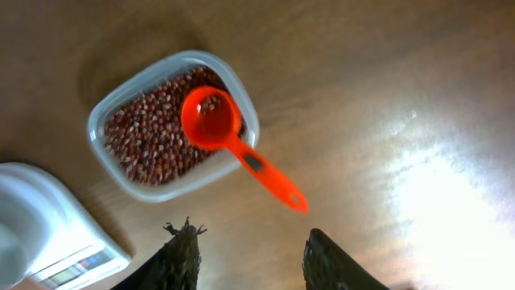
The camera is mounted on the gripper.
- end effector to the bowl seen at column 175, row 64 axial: 0.162m
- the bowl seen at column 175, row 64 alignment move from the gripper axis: 0.070m to the left, 0.040m up
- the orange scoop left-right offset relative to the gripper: 0.044m to the left
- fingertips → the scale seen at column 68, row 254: 0.426m
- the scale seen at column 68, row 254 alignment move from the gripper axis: 0.281m to the left, 0.241m down
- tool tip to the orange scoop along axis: 0.174m
